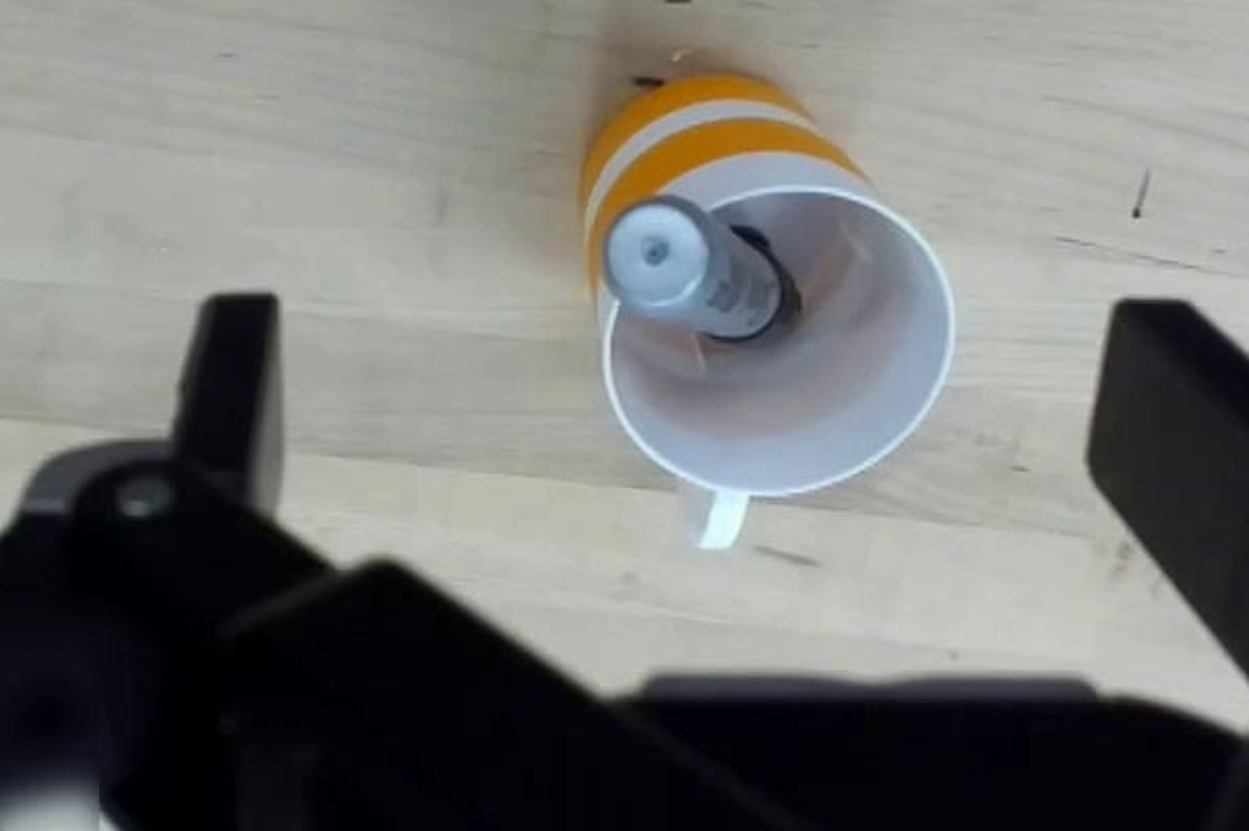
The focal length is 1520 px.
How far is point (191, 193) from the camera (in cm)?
38.7
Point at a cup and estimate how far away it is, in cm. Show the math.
Pixel: (815, 416)
Edges: (621, 106), (865, 469)
Size in the image = √((865 - 621)² + (469 - 106)²) = 437 px
True size ≈ 10.3 cm
Depth = focal length × true size / size in the image = 1520 × 10.3 / 437 = 35.8 cm
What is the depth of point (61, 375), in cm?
40.6
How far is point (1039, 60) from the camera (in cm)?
37.5
